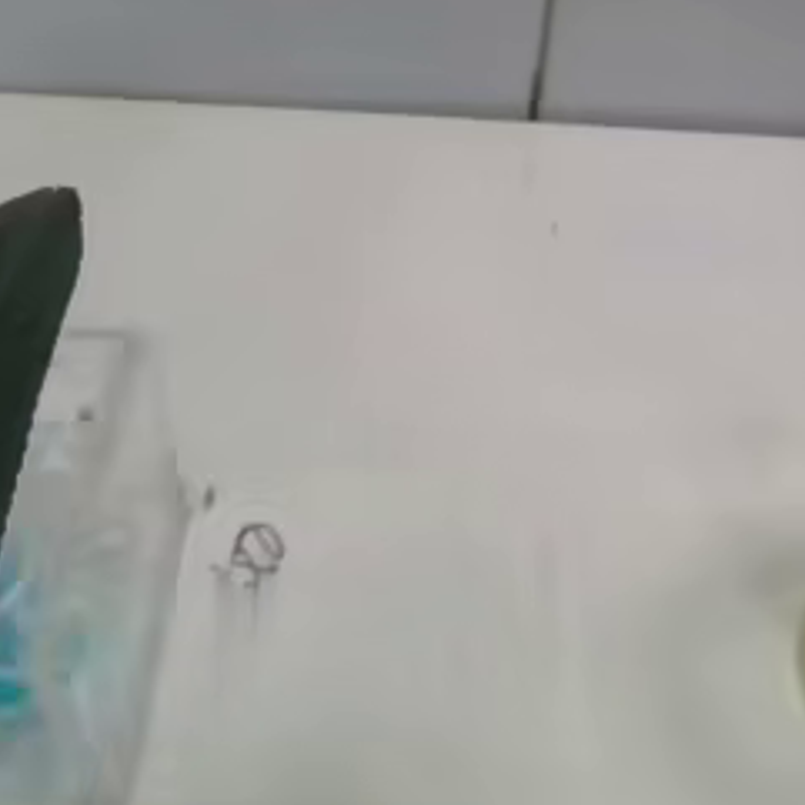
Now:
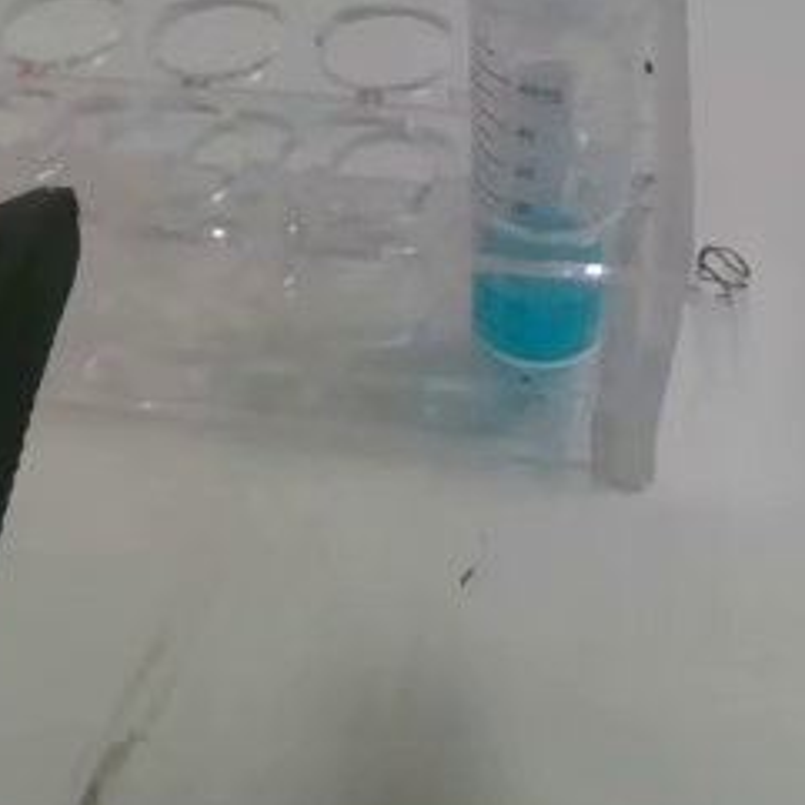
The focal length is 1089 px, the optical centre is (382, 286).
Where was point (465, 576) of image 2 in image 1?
out of view
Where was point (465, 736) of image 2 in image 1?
out of view
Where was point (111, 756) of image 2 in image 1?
out of view
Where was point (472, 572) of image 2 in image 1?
out of view
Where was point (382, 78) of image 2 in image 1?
out of view
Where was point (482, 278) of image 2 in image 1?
out of view
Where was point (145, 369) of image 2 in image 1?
out of view
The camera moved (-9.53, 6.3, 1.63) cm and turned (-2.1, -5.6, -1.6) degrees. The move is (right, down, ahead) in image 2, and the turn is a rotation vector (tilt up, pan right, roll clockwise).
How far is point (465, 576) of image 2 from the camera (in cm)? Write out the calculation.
Match in image 1: out of view, so can't triangulate
Estimated depth ≈ 22.7 cm
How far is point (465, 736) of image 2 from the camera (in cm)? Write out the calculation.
Match in image 1: out of view, so can't triangulate
Estimated depth ≈ 20.6 cm
